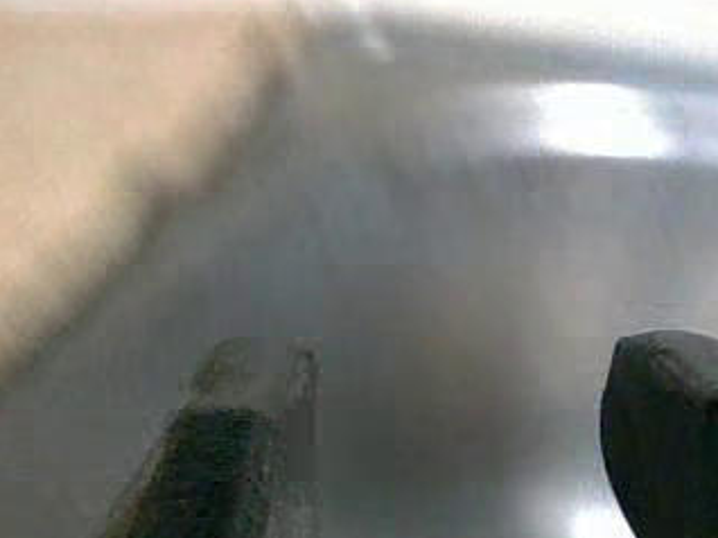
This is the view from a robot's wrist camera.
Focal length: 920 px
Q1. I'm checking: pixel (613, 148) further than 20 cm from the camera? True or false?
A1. true

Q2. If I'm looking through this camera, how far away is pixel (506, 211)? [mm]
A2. approximately 279 mm

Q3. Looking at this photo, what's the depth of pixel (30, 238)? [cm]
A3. approximately 21.5 cm

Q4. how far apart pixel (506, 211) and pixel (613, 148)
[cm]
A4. approximately 3.8 cm

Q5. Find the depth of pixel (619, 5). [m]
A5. approximately 0.271 m

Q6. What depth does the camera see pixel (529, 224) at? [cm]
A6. approximately 28.0 cm

